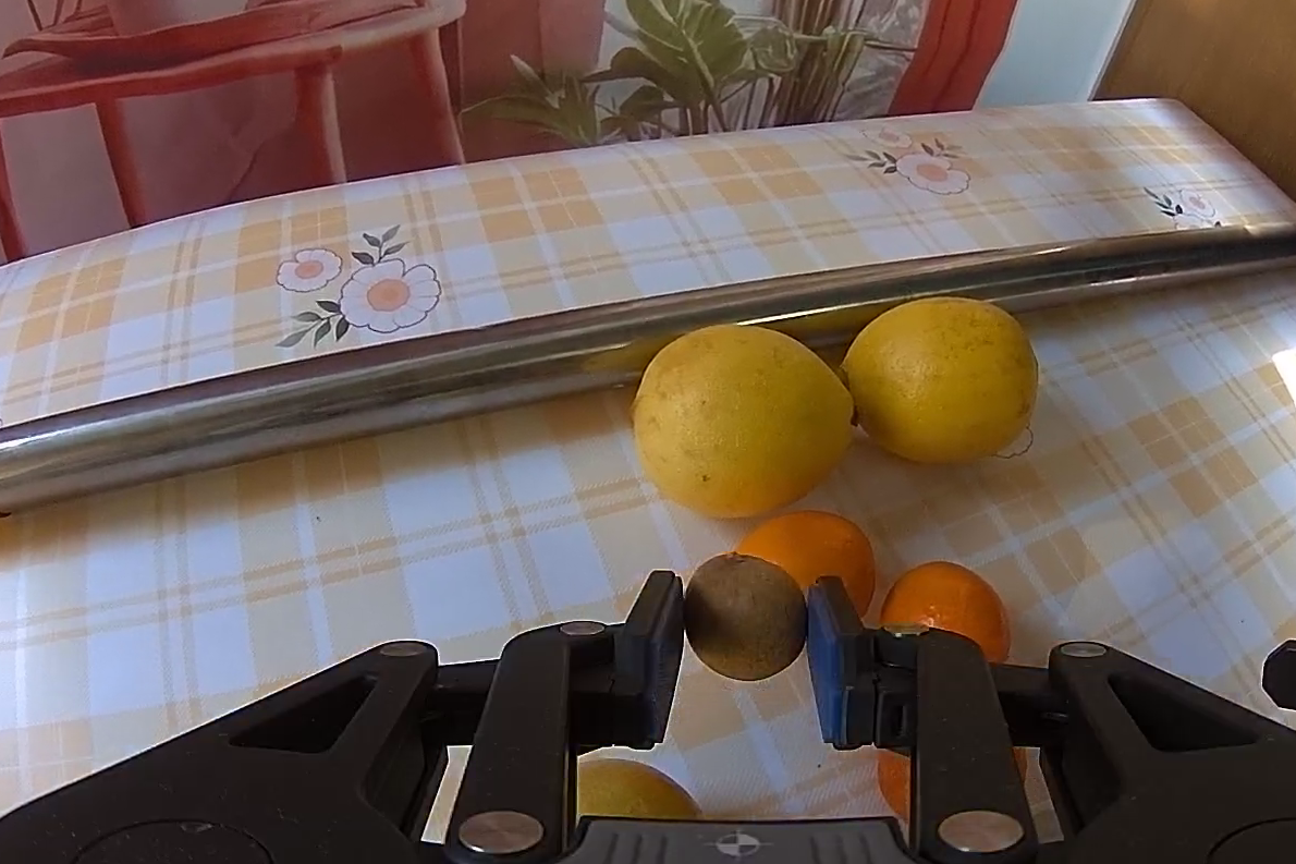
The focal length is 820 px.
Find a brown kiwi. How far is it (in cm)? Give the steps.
Location: (740, 604)
Edge pixels: (744, 556), (744, 679)
Size in the image = 679 − 556 = 123 px
True size ≈ 2.2 cm
Distance = focal length × true size / size in the image = 820 × 2.2 / 123 = 14.7 cm
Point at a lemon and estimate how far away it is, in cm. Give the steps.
Location: (945, 373)
Edge pixels: (920, 301), (968, 460)
Size in the image = √((968 − 920)² + (460 − 301)²) = 166 px
True size ≈ 5.2 cm
Distance = focal length × true size / size in the image = 820 × 5.2 / 166 = 25.7 cm
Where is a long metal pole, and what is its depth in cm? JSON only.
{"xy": [237, 416], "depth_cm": 21.0}
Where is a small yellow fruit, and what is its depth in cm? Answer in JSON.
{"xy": [606, 786], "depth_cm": 15.4}
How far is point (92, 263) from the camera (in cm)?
26.8
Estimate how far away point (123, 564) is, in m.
0.189
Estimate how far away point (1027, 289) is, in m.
0.314
